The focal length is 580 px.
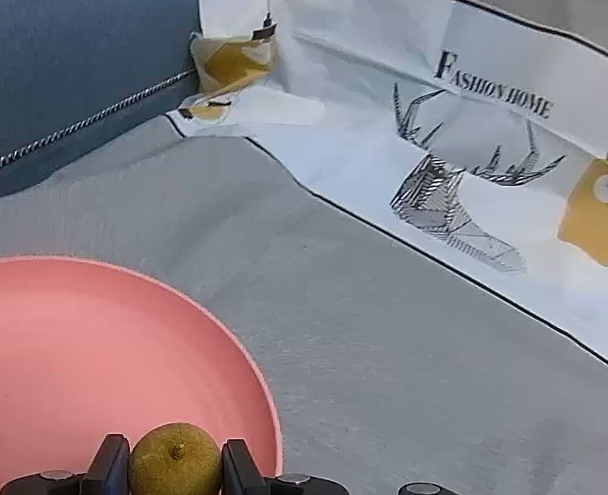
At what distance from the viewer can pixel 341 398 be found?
11.90 inches

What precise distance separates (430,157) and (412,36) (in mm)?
130

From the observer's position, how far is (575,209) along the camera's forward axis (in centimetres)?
52.2

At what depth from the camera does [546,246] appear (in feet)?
1.616

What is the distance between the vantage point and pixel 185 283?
1.098ft

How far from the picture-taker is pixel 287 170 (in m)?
0.466

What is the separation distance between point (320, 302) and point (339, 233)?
0.080 meters

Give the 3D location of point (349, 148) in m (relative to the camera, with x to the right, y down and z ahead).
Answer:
(0.042, -0.088, 0.521)

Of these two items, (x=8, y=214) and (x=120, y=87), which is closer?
(x=8, y=214)

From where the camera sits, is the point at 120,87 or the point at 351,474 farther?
the point at 120,87

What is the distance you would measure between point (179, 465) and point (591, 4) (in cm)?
53.0

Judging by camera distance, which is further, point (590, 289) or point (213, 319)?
point (590, 289)

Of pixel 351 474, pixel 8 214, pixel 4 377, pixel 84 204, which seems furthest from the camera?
pixel 84 204

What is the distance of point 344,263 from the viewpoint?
39.6cm

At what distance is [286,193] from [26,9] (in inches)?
8.89

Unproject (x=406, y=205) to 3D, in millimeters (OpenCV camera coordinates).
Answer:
(85, -35, 480)

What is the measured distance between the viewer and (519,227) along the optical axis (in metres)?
0.501

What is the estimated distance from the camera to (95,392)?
9.73 inches

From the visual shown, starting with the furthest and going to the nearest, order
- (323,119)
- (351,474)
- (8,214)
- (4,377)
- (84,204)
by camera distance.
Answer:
(323,119)
(84,204)
(8,214)
(351,474)
(4,377)

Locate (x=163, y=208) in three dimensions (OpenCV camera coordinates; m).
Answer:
(-0.091, -0.026, 0.374)

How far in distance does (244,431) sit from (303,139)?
31.9 centimetres

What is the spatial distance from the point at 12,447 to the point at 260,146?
320 mm

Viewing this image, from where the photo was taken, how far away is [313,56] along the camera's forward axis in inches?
22.37
